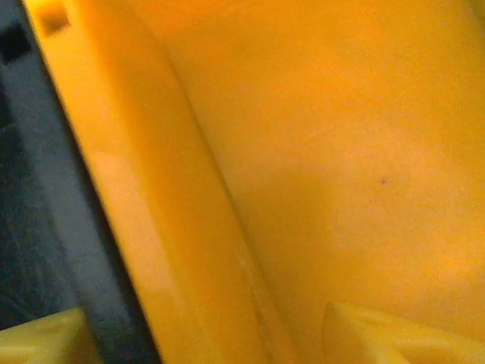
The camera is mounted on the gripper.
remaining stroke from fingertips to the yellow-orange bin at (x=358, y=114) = 6.4 cm.
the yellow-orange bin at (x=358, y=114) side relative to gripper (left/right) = Right.
